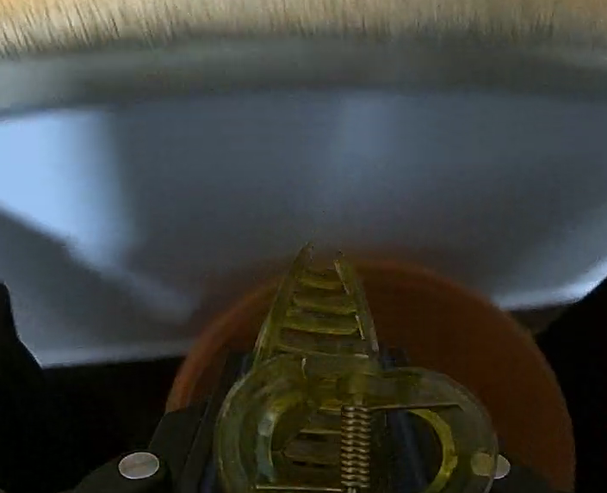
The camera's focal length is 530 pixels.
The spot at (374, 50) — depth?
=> 14.3 centimeters
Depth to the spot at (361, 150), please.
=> 22.8 centimeters
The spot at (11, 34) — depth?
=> 10.4 centimeters
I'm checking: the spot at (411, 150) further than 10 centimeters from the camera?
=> Yes
